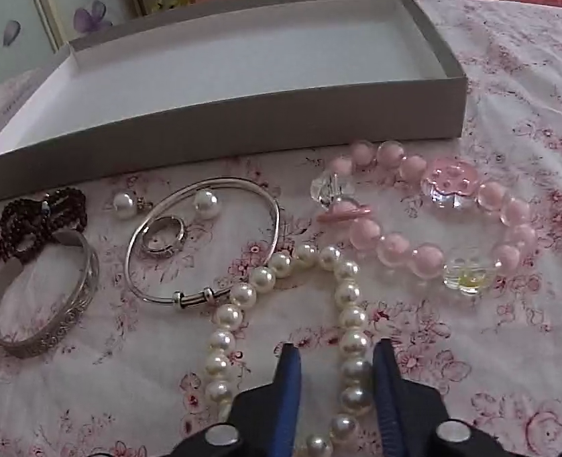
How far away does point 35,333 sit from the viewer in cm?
15.4

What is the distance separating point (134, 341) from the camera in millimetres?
144

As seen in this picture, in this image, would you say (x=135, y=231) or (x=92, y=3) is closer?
(x=135, y=231)

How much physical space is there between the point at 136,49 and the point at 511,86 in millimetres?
320

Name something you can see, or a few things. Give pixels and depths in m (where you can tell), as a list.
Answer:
- white pearl bracelet (231, 316)
- grey tray (218, 131): 0.193 m

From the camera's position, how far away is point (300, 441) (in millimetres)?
109

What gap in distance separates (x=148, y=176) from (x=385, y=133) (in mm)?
123

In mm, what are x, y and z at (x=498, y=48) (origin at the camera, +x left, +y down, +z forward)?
(-156, -137, 256)

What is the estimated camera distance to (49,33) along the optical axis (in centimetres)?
131.2

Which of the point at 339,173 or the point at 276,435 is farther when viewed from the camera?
the point at 339,173

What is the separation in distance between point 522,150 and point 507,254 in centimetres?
7.6

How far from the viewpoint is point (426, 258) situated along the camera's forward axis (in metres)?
0.136

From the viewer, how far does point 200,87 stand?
0.271 m

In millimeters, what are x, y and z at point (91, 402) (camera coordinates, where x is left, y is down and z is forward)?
(70, 60, 129)

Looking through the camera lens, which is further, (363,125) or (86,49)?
(86,49)

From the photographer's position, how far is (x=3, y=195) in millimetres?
230

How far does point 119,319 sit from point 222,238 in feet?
0.177

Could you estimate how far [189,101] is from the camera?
259mm
